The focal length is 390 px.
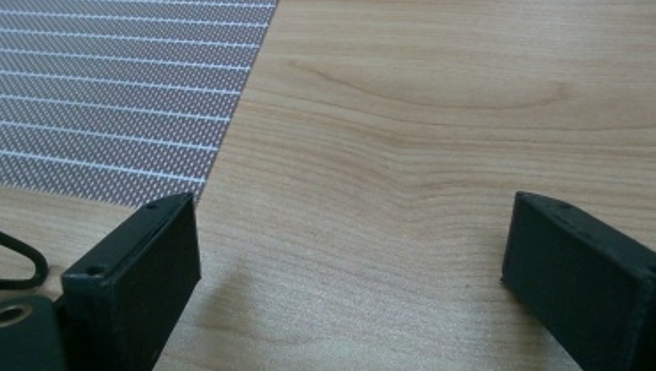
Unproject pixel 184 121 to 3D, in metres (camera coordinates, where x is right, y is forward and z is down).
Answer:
(-0.052, 0.137, -0.023)

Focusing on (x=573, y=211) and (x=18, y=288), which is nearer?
(x=573, y=211)

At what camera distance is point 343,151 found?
12.6 cm

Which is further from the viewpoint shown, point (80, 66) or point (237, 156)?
point (80, 66)

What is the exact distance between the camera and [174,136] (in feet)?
0.440

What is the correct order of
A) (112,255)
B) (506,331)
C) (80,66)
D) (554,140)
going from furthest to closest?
1. (80,66)
2. (554,140)
3. (506,331)
4. (112,255)

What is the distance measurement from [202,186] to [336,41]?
0.078m

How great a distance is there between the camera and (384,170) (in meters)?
0.121

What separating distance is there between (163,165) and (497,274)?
108 millimetres

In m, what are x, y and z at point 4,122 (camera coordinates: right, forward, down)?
(-0.125, 0.144, -0.024)

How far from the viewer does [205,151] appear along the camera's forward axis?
0.426 ft

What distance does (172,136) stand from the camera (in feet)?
0.440

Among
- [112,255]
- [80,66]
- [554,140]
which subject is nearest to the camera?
[112,255]

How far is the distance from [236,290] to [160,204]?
35 millimetres

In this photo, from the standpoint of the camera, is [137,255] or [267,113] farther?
[267,113]

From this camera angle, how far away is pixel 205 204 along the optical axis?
0.120 metres

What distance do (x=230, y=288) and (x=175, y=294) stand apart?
0.028 meters

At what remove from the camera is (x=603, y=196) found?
11.2 cm

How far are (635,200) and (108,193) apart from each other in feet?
0.527

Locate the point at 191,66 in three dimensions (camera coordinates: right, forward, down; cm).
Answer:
(-5.4, 15.1, -4.7)

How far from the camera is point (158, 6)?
0.173 meters

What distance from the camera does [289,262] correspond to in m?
0.109

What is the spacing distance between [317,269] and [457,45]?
101mm
